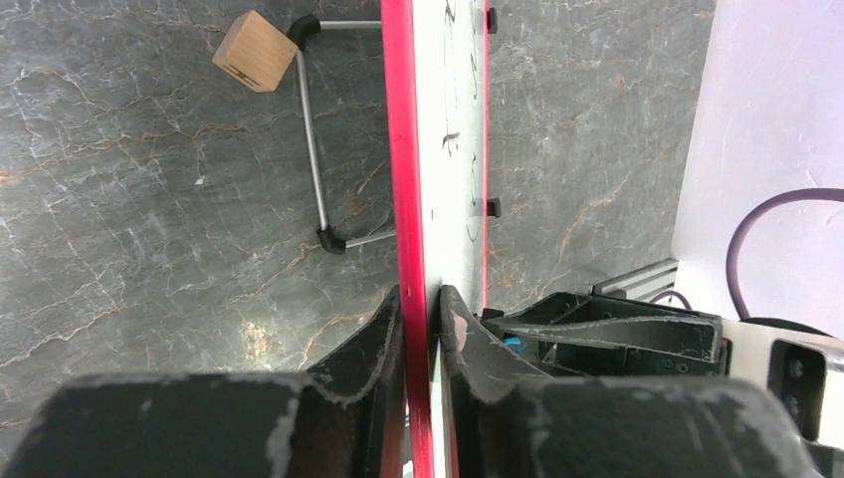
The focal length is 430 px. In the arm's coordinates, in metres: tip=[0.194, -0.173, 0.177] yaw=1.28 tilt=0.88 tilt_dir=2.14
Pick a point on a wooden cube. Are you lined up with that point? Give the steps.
Wooden cube: pixel (256, 51)
Where the gripper would land if lowered vertically: (259, 217)
Offset right in the image ~ -0.002 m
Offset up in the image ~ 0.098 m
Image right, in the arm's axes = (cos(yaw), sin(yaw)) = (cos(1.28), sin(1.28)) = (0.287, 0.958)
Image up, in the arm's axes = (-sin(yaw), cos(yaw)) = (-0.958, 0.287)
Move = offset right * image right + offset up * image up = -0.002 * (0.287, 0.958) + 0.098 * (-0.958, 0.287) = (-0.094, 0.026) m
Target = tip + move = (0.194, -0.173) + (-0.094, 0.026) = (0.100, -0.147) m
Distance to move = sqrt((-0.094)**2 + 0.026**2) = 0.098 m
Lined up (within 0.02 m)? 0.098 >= 0.02, so no
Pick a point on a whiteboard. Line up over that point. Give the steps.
Whiteboard: pixel (408, 149)
Where the gripper would land if lowered vertically: (259, 217)
Offset right in the image ~ -0.026 m (measured parallel to the ground, though from here the point appears right of the landing spot)
Offset up in the image ~ 0.051 m
Image right, in the arm's axes = (cos(yaw), sin(yaw)) = (cos(1.28), sin(1.28)) = (0.287, 0.958)
Image up, in the arm's axes = (-sin(yaw), cos(yaw)) = (-0.958, 0.287)
Move = offset right * image right + offset up * image up = -0.026 * (0.287, 0.958) + 0.051 * (-0.958, 0.287) = (-0.056, -0.010) m
Target = tip + move = (0.194, -0.173) + (-0.056, -0.010) = (0.138, -0.183) m
Distance to move = sqrt((-0.056)**2 + (-0.010)**2) = 0.057 m
Lined up already (within 0.02 m)? 0.057 >= 0.02, so no
